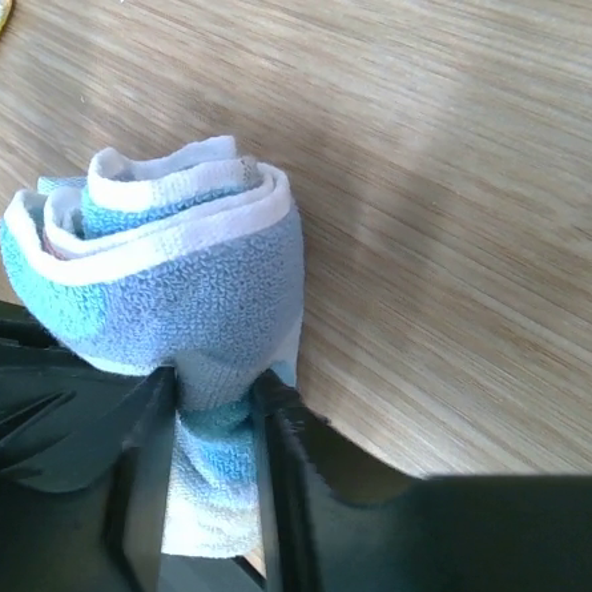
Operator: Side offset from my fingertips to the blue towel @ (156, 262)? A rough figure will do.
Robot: Left: 1 cm.
